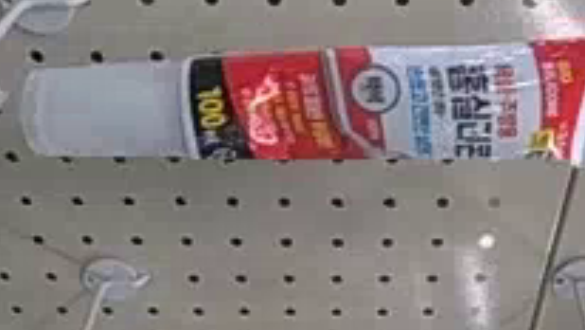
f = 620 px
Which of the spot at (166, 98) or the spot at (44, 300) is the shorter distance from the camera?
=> The spot at (166, 98).
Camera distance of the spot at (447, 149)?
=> 0.201 metres.
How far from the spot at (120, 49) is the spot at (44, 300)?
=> 0.187 metres.
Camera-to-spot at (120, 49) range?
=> 0.295 metres.
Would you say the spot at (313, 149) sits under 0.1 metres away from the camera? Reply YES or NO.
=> NO.
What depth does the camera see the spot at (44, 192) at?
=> 0.348 metres.
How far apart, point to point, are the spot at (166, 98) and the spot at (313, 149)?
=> 0.051 metres.
